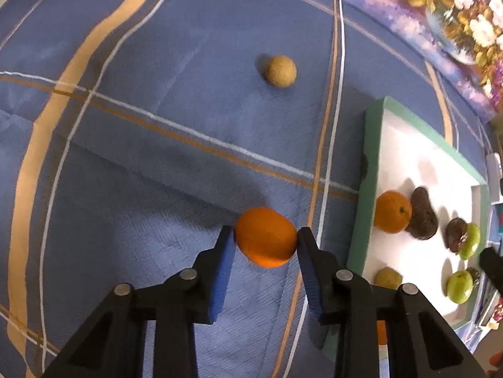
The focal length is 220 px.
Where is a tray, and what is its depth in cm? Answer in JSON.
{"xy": [364, 208], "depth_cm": 15.7}
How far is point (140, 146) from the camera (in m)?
0.134
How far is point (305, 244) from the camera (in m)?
0.096
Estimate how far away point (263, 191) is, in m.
0.154
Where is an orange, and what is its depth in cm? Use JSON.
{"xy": [266, 237], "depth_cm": 10.5}
